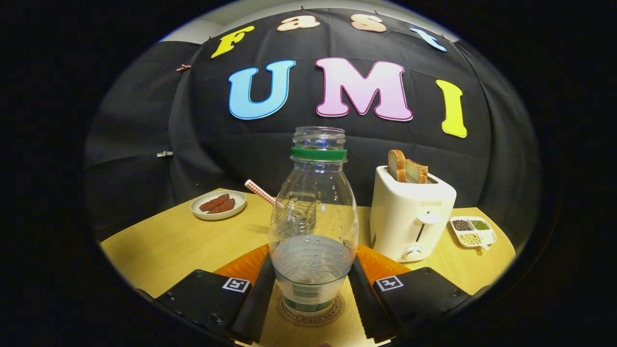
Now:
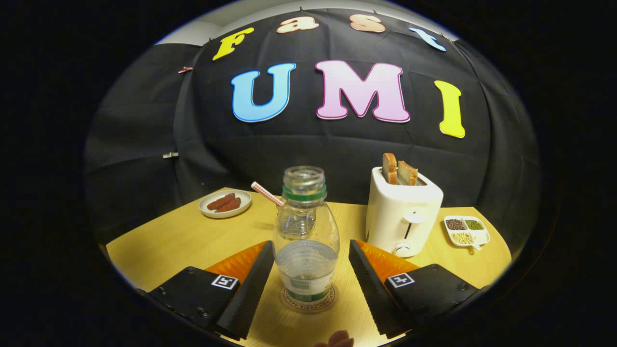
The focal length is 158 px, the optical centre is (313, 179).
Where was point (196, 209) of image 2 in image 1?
[188, 210]
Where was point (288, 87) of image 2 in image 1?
[286, 84]
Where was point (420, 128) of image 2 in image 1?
[422, 127]
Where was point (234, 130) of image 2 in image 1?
[230, 128]
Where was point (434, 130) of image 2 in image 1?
[436, 129]
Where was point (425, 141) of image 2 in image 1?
[427, 140]
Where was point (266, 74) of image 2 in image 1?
[265, 71]
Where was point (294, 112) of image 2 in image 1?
[292, 109]
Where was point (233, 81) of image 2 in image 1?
[231, 78]
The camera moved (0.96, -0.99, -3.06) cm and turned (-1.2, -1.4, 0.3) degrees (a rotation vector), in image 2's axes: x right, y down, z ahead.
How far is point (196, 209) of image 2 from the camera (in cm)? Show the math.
In image 1: (188, 210)
Lens distortion: too large to triangulate
Depth by eye ≈ 46.2 cm
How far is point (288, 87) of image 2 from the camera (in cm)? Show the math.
In image 1: (286, 84)
Lens distortion: too large to triangulate
Depth by eye ≈ 51.6 cm
